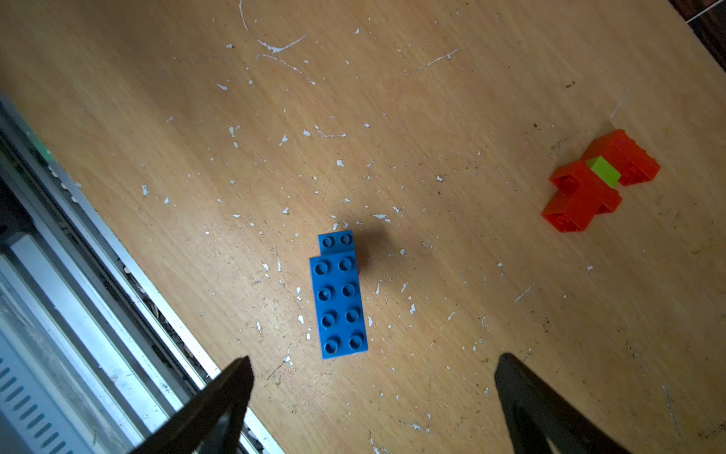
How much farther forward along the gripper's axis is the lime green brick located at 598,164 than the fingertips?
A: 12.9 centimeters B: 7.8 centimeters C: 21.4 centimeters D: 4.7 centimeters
C
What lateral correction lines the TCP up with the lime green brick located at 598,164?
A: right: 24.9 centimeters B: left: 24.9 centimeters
A
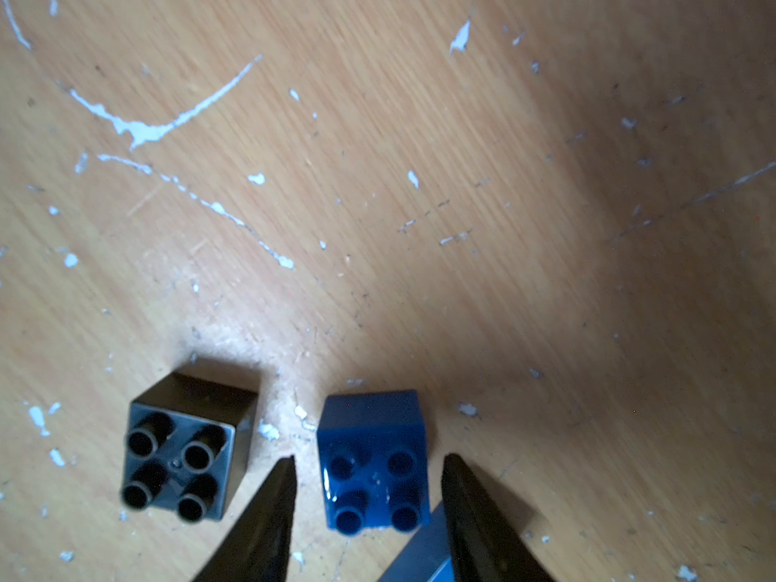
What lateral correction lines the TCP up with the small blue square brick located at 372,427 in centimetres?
right: 0.3 centimeters
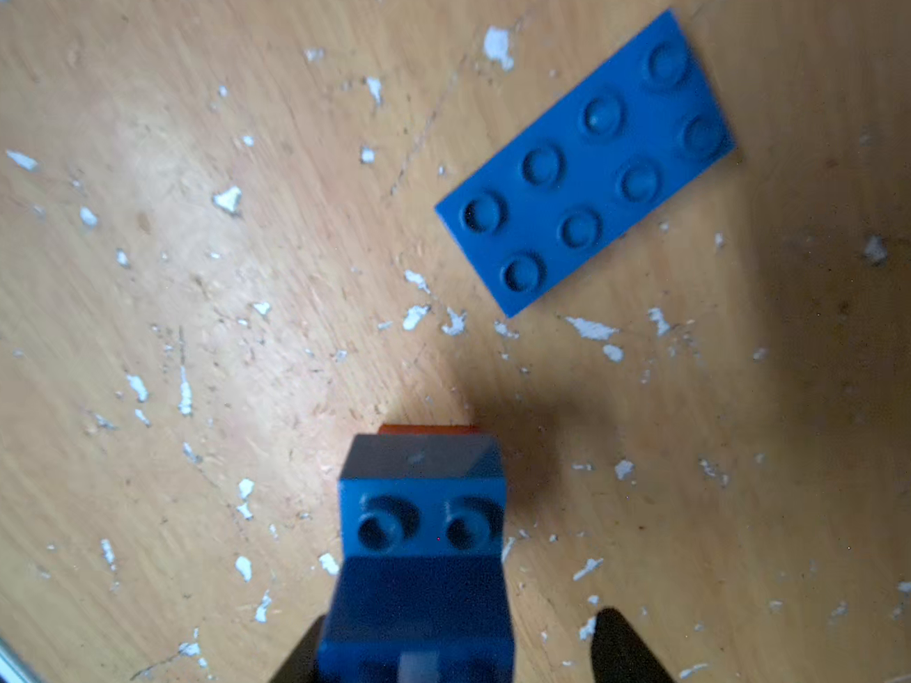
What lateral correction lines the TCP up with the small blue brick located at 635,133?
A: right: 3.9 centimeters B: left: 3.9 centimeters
A
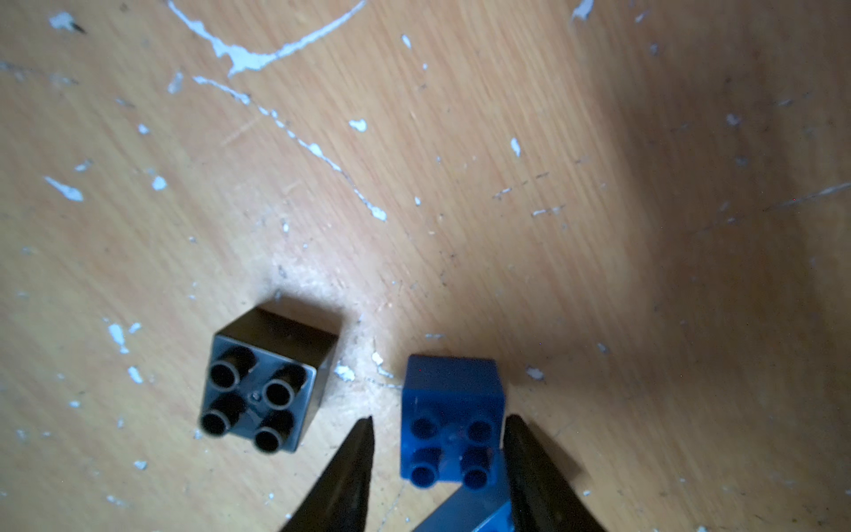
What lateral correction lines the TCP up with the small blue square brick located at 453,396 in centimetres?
right: 0.6 centimeters
